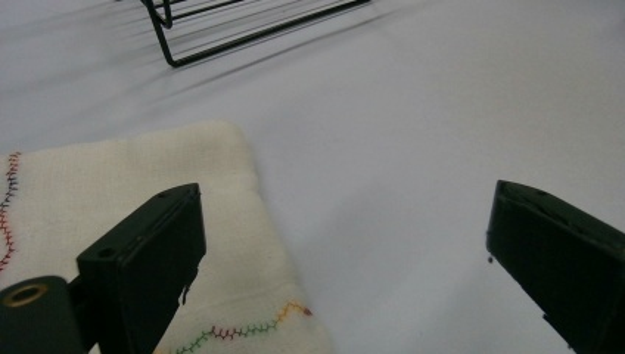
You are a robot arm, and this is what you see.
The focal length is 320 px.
**Question:** Along the viewing direction, how far away is the spot at (509, 39)? Roughly is fine.
**Answer:** 285 mm

**Question:** Along the viewing direction, how far away is the spot at (326, 319)? Roughly is fine.
**Answer:** 137 mm

**Question:** Along the viewing direction, how far away is the spot at (148, 99)? Roughly is fine.
**Answer:** 202 mm

